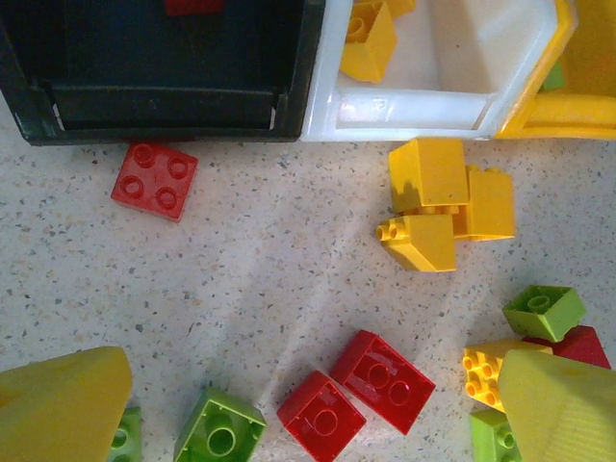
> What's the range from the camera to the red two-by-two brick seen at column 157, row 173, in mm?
177 millimetres.
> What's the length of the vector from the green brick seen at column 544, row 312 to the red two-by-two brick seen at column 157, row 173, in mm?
234 millimetres.
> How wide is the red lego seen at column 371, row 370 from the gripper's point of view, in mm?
30 millimetres.
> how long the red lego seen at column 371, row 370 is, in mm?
51 millimetres.
